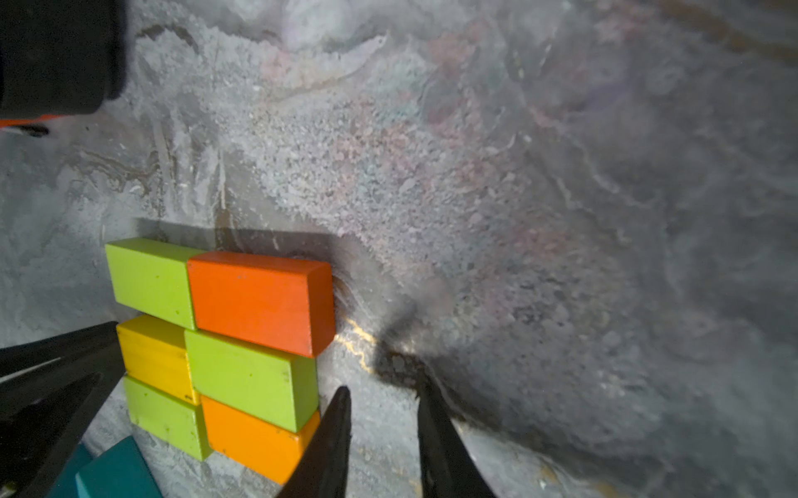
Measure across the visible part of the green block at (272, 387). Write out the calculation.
Physical span ≈ 5.8 cm
Edge pixels: (189, 366), (318, 399)
Span in the image = √((318 − 189)² + (399 − 366)²) = 133 px
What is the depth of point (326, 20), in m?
0.086
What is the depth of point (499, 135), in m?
0.075
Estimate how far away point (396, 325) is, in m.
0.098
